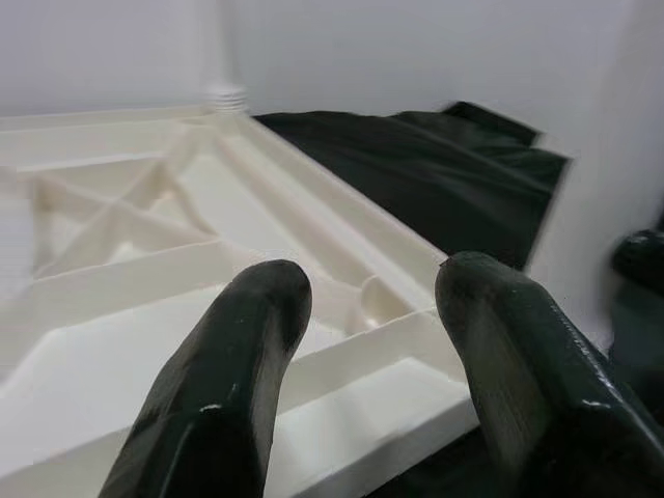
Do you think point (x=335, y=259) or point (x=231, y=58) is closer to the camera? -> Point (x=335, y=259).
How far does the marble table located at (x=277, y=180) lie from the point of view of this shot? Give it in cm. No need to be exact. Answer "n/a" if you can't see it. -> n/a
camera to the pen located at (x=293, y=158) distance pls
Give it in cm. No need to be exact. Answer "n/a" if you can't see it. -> n/a
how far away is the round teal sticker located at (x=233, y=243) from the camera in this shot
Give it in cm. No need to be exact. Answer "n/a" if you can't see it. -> n/a
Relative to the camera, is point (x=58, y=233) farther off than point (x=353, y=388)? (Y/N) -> Y.
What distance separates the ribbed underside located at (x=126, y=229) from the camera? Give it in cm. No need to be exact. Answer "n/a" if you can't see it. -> 29 cm.
